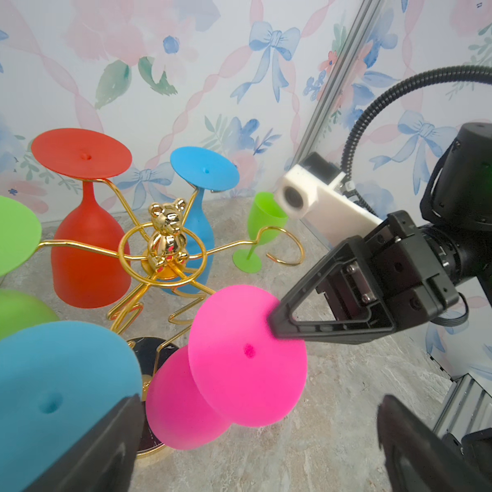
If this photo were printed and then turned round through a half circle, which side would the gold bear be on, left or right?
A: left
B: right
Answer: B
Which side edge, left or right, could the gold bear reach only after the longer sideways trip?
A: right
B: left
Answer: A
